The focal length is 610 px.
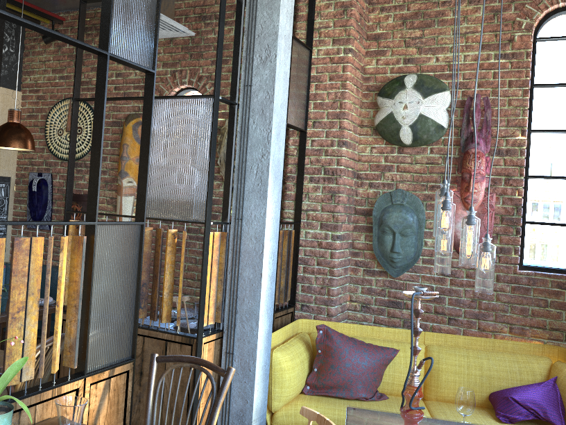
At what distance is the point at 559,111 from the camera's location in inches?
170

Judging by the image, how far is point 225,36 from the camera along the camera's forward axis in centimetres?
512

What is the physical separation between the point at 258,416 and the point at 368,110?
7.88 ft

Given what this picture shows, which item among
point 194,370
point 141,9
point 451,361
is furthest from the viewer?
point 451,361

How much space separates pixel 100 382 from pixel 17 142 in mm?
2823

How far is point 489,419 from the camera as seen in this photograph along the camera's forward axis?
3757 millimetres

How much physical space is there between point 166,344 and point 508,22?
3130 millimetres

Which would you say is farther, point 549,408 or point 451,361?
point 451,361

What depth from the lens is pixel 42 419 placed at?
6.98 ft

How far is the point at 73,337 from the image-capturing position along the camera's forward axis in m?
2.26

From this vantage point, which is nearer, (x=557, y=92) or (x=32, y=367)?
(x=32, y=367)

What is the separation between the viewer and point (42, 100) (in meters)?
5.87

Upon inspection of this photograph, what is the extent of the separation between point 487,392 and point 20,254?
10.2ft

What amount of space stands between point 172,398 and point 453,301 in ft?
7.10

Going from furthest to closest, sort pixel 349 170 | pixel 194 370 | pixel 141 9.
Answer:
1. pixel 349 170
2. pixel 194 370
3. pixel 141 9

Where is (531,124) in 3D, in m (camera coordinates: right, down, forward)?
(1.68, -0.60, 4.38)

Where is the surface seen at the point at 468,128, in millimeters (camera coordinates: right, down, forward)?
(1257, -580, 4340)

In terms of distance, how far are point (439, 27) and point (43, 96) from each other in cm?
377

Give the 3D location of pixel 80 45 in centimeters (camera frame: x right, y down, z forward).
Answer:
(-75, -62, 218)

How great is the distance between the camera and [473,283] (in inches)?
172

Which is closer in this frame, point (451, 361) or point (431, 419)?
point (431, 419)

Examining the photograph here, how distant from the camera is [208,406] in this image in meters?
3.33

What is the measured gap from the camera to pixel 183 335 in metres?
3.18
